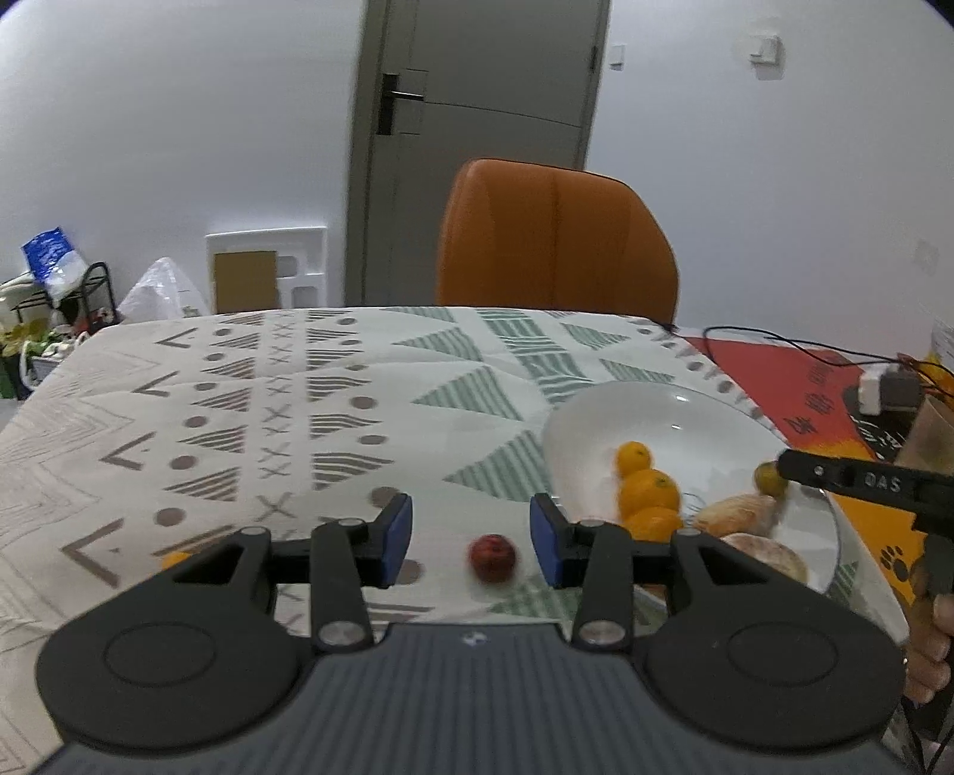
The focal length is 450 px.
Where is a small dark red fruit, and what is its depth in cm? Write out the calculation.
Location: (492, 558)
Edges: (466, 561), (518, 561)
Size in the image = 518 - 466 = 52 px
Physical size ≈ 2.5 cm
Depth = focal length · physical size / size in the image = 450 · 2.5 / 52 = 21.6 cm
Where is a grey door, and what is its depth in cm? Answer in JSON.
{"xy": [477, 120], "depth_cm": 137.4}
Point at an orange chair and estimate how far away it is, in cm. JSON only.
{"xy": [555, 239], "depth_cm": 74.8}
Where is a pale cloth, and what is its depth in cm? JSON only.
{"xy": [269, 418], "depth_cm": 28.7}
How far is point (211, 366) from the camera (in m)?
0.33
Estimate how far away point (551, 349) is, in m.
0.42
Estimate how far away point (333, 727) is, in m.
0.04
